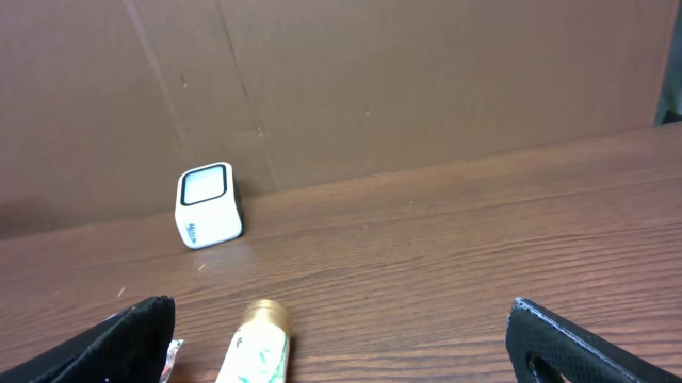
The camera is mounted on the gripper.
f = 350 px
Do we move right or left to line up with the tube?
Left.
please estimate depth for the tube
In centimetres, please. A rough figure will do.
26 cm.
Homework: in the wrist camera image, how far above or below the gripper axis is the tube? In centimetres, please. A rough figure will do.
16 cm down.
